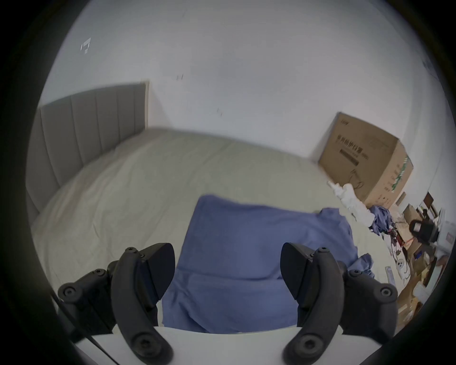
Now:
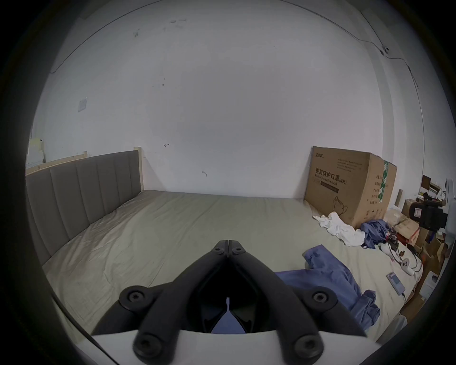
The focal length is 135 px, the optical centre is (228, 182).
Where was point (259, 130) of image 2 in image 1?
[287, 78]
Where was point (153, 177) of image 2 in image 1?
[160, 112]
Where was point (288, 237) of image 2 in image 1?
[306, 196]
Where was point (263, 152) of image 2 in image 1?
[288, 102]
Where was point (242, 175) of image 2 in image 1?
[260, 121]
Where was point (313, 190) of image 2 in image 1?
[331, 157]
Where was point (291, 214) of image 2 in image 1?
[307, 174]
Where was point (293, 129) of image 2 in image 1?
[323, 88]
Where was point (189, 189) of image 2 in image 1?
[199, 128]
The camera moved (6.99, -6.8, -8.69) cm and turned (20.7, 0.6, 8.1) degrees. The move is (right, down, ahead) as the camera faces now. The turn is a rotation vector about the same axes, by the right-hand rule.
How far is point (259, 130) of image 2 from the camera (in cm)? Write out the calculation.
Match in image 1: (287, 78)
Lens distortion: too large to triangulate
Estimated depth ≈ 99.6 cm
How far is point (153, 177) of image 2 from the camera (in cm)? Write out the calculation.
Match in image 1: (160, 112)
Lens distortion: too large to triangulate
Estimated depth ≈ 108.1 cm
